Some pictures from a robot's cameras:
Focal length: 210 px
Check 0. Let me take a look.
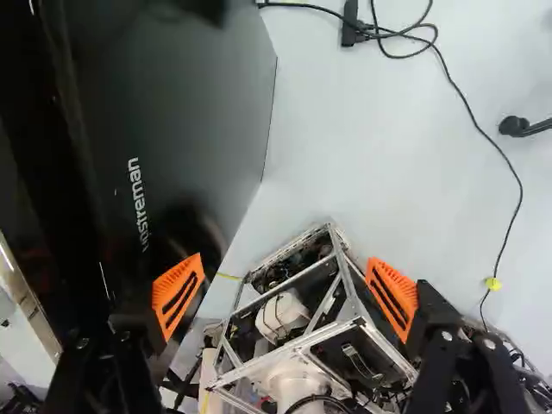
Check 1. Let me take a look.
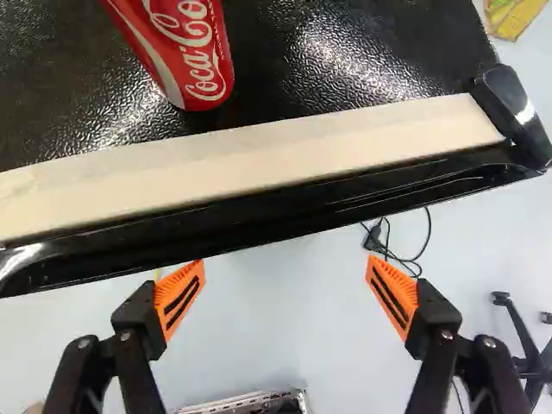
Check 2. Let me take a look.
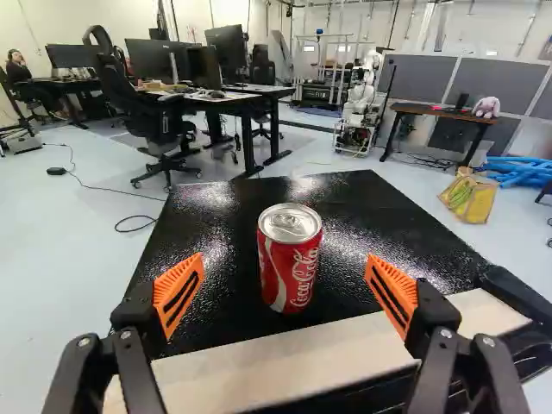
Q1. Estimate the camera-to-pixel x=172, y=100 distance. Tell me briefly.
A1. Approximately 157.7 cm.

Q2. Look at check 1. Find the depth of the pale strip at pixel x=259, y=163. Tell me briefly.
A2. I'd estimate 15.7 cm.

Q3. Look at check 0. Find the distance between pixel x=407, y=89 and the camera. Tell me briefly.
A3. Its depth is about 73.5 cm.

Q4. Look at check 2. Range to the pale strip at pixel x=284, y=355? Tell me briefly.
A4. That's 18.5 cm.

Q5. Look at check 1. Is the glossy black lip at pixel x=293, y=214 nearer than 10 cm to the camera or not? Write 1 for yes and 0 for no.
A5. 0

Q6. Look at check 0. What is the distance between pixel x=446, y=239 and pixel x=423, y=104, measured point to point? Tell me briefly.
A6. Approximately 64.1 cm.

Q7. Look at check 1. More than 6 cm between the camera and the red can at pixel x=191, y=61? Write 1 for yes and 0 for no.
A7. 1

